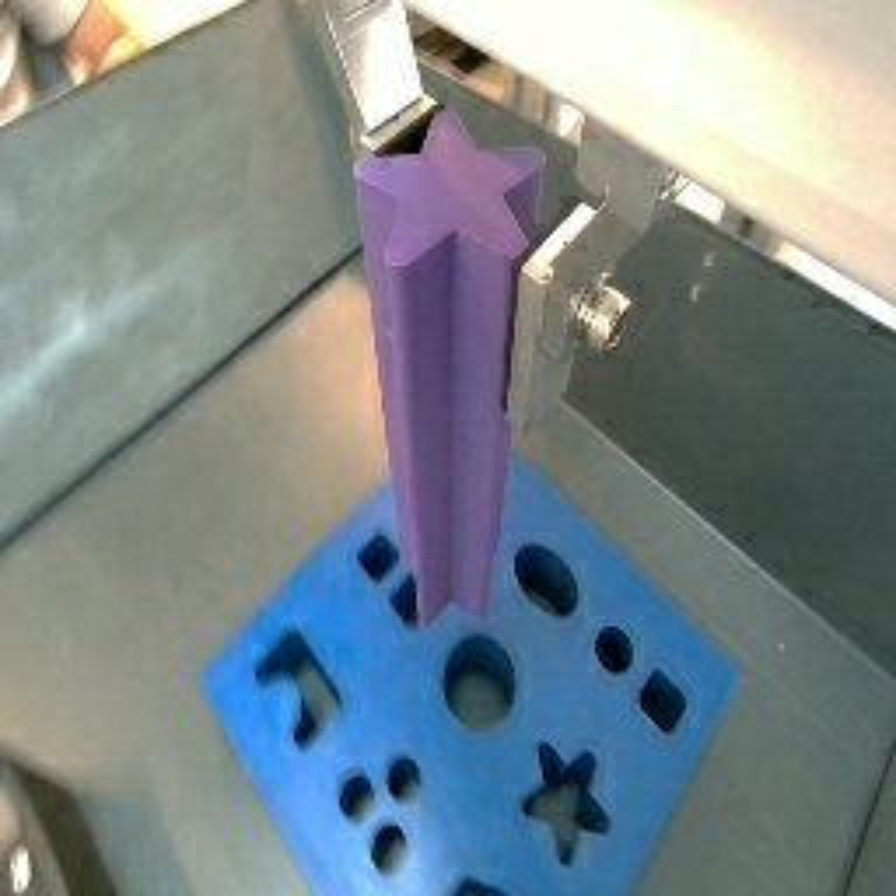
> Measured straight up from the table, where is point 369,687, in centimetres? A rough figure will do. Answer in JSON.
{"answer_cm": 5}
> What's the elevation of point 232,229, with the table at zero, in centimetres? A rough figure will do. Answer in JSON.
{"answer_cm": 6}
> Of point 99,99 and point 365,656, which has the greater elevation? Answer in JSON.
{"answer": "point 99,99"}
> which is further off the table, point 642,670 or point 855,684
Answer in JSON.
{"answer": "point 642,670"}
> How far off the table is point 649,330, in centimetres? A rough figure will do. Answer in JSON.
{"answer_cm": 9}
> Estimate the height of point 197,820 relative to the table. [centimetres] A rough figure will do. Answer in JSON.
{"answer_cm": 0}
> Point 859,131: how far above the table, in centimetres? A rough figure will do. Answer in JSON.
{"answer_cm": 33}
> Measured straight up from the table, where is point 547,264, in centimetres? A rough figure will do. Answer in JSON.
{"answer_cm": 30}
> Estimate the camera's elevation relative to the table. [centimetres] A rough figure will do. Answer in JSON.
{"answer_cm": 37}
